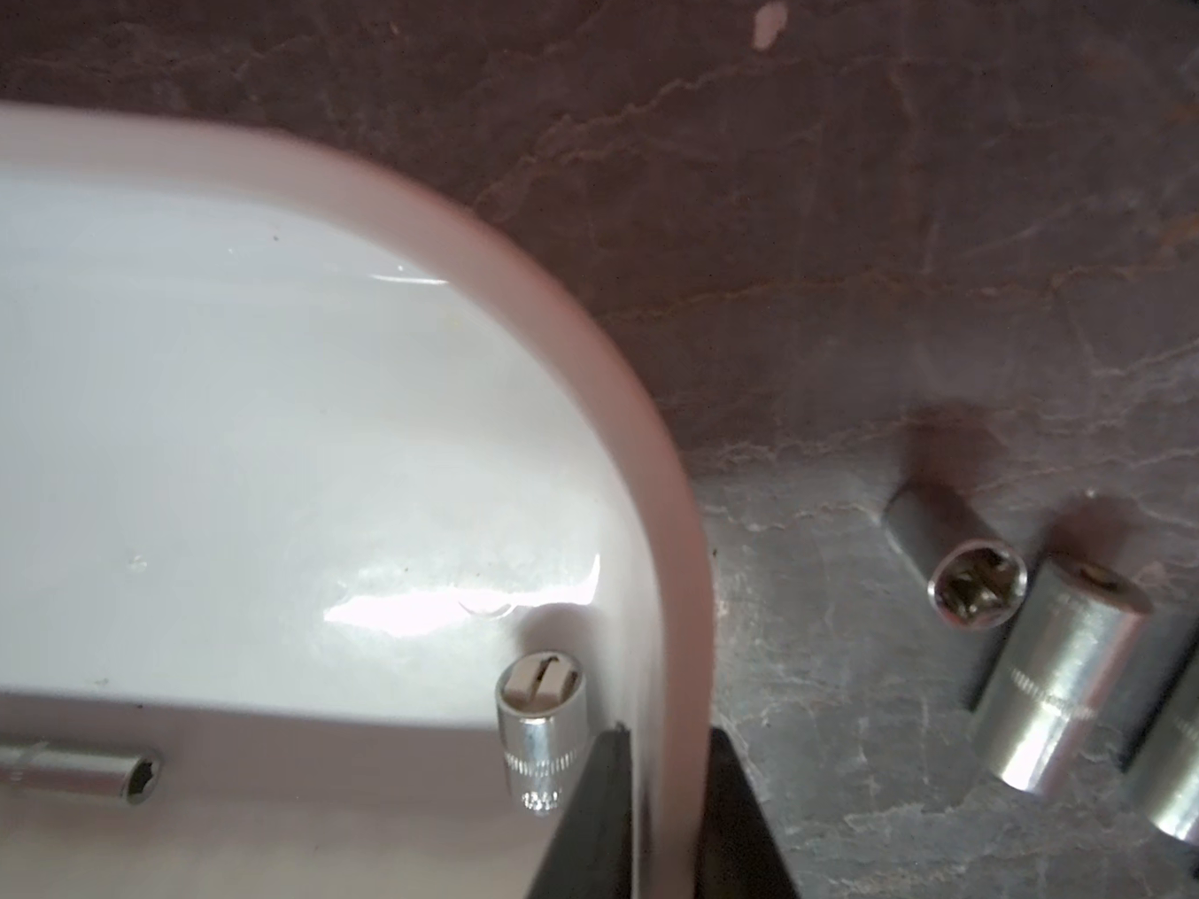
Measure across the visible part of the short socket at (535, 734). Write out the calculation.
Actual span ~ 1.9 cm
Opposite edges: (500, 740), (590, 727)
Span in the image = sqrt((590 - 500)**2 + (740 - 727)**2) = 91 px
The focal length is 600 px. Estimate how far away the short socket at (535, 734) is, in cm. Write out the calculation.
Depth = focal length * actual span / span in the image = 600 * 1.9 / 91 = 12.5 cm
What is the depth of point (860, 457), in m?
0.13
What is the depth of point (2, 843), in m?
0.14
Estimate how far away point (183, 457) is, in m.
0.12
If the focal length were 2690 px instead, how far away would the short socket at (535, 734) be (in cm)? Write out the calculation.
Depth = focal length * actual span / span in the image = 2690 * 1.9 / 91 = 56.2 cm
